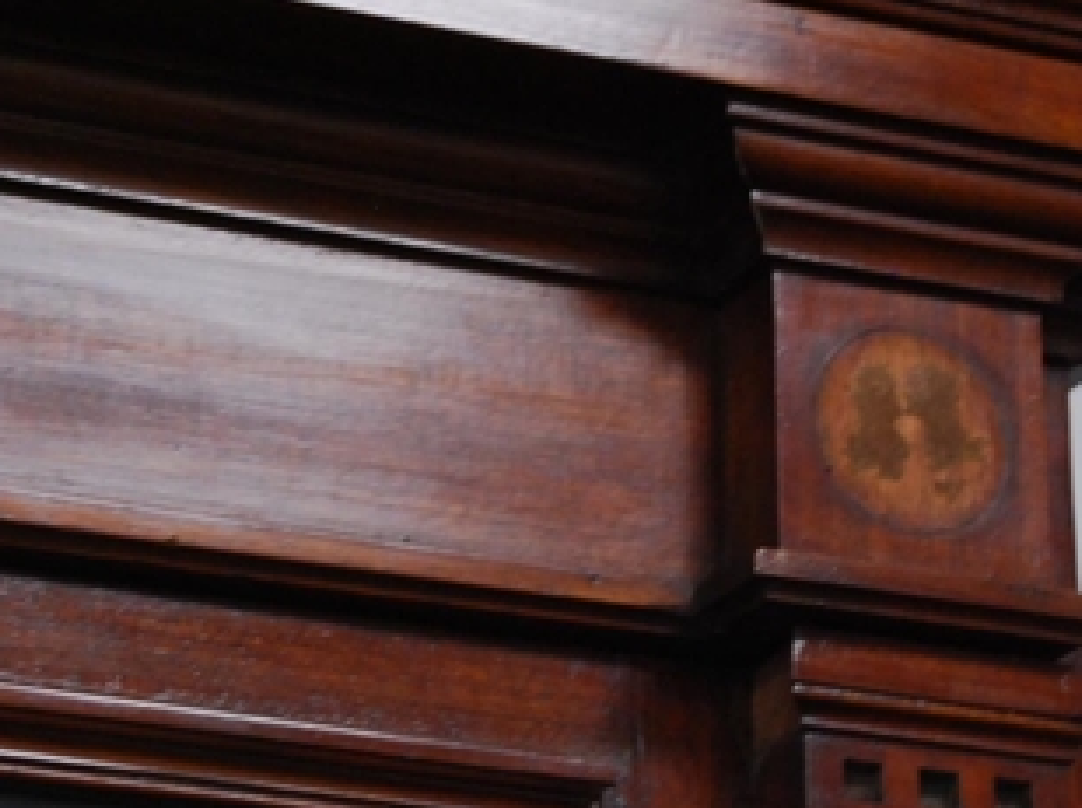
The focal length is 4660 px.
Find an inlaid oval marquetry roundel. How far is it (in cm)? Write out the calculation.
Pixel: (915, 431)
Endpoints: (852, 344), (975, 519)
Span in the image = √((975 - 852)² + (519 - 344)²) = 214 px
Real span ≈ 5.5 cm
Distance = focal length × real span / span in the image = 4660 × 5.5 / 214 = 119.8 cm
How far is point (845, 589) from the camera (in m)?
1.167
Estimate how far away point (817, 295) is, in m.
1.204
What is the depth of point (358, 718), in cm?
116.7
